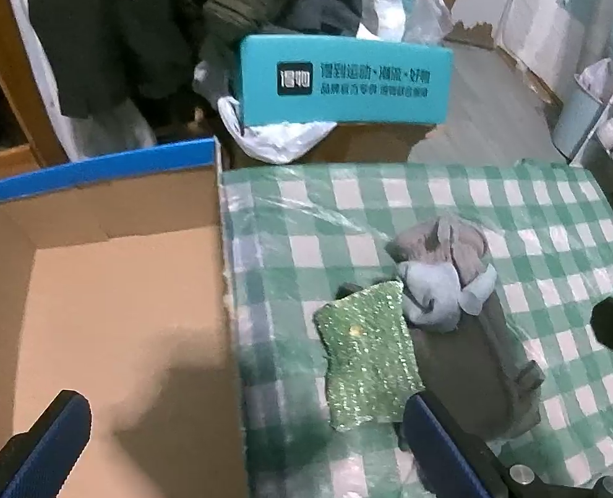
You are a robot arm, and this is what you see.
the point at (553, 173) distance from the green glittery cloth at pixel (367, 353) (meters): 0.44
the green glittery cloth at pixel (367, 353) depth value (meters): 0.28
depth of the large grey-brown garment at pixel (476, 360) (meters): 0.26
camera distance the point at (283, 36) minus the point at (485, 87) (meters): -0.90
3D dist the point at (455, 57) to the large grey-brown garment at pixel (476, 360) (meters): 1.64
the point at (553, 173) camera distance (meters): 0.48
